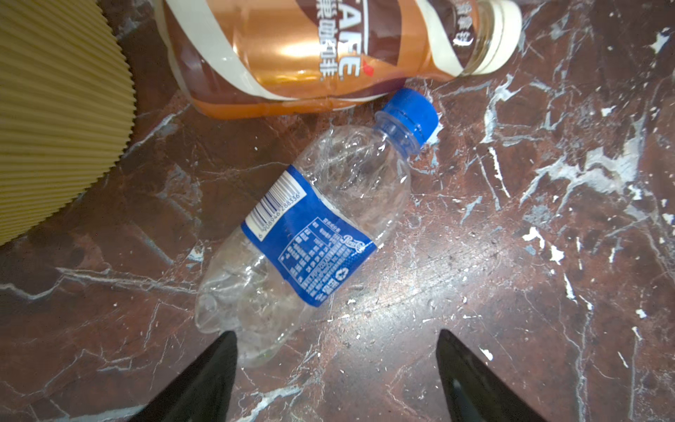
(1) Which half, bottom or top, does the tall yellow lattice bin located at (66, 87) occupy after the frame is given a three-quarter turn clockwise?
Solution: Bottom.
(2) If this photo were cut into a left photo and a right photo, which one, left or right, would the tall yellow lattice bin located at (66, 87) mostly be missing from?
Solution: Right.
